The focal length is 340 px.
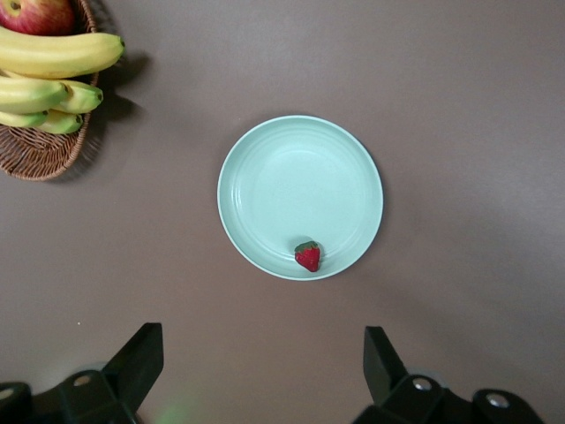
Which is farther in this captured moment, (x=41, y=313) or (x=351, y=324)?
(x=41, y=313)

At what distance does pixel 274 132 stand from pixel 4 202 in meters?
0.460

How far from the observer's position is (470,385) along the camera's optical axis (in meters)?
0.439

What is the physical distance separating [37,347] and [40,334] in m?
0.031

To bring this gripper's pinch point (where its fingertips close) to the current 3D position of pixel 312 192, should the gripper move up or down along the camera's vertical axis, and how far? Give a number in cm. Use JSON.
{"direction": "up", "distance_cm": 9.1}

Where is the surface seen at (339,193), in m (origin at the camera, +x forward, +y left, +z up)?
(0.412, -0.065, 0.026)

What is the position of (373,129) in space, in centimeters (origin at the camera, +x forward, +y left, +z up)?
(38.9, -10.1, 9.8)

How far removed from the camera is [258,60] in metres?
0.398

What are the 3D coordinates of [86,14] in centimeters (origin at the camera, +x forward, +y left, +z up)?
(39.3, 23.0, 23.3)

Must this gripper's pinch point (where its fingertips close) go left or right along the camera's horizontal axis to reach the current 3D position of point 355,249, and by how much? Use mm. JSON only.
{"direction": "right", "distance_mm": 94}

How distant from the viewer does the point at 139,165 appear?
0.468 meters

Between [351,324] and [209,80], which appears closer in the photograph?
[209,80]

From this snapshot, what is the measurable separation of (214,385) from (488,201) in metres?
0.469

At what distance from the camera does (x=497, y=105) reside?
35.5 cm

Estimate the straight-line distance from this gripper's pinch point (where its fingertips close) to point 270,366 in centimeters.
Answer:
37.5

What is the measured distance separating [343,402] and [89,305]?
427 mm

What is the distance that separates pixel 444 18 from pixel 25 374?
861mm

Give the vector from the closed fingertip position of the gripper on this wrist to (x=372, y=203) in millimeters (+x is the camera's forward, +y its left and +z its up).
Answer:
(230, -111, 76)

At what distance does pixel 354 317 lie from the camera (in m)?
0.452

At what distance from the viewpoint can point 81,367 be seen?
59.4cm

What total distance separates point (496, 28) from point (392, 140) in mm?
144

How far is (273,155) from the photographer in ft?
1.373

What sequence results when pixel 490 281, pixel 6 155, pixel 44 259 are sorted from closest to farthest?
pixel 490 281, pixel 6 155, pixel 44 259

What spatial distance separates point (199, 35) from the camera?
0.406m

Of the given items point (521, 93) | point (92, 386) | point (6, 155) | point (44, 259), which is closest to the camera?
point (92, 386)

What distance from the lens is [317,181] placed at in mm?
415

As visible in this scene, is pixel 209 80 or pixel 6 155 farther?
pixel 6 155
